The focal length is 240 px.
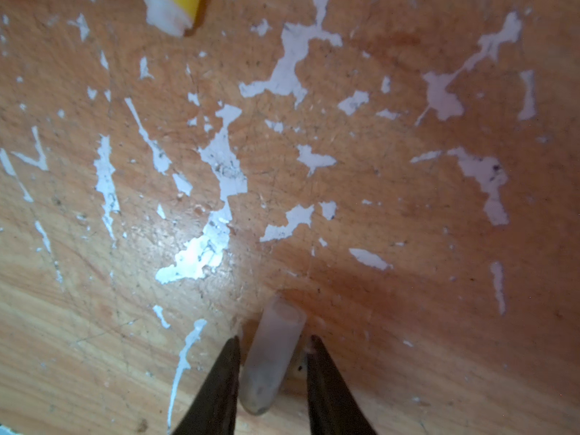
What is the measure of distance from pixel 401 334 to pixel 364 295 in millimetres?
20

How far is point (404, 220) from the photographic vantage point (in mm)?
92

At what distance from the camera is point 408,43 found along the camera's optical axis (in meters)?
0.084

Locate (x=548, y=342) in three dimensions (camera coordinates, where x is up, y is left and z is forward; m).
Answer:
(-0.043, -0.094, 0.098)

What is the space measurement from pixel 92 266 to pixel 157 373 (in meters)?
0.051

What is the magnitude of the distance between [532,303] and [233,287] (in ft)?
0.363

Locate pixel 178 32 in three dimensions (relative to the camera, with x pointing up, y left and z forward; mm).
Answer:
(60, 39, 80)

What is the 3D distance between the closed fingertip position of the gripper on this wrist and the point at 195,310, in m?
0.034

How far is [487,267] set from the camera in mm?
94

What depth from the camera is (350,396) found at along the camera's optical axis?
6.8cm

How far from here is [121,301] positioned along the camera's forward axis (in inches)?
3.88

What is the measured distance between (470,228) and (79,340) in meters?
0.164

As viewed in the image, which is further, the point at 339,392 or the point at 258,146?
the point at 258,146

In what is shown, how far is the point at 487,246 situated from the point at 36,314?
184mm

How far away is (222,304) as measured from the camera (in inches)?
3.86

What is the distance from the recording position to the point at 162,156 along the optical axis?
90mm

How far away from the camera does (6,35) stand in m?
0.084

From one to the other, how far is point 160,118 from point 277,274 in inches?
2.82

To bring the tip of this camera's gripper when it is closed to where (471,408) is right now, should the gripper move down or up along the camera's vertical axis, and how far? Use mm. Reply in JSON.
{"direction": "down", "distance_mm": 21}

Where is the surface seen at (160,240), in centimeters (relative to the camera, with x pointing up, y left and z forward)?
(-0.9, 5.2, 9.5)

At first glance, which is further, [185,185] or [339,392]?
[185,185]

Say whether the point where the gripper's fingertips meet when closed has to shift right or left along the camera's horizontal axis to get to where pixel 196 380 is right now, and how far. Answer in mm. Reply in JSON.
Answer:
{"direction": "left", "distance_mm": 32}

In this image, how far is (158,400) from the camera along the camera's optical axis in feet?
0.343

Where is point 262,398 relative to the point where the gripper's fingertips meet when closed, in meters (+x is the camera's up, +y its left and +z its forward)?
(-0.013, 0.002, -0.006)

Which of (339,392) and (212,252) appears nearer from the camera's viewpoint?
(339,392)
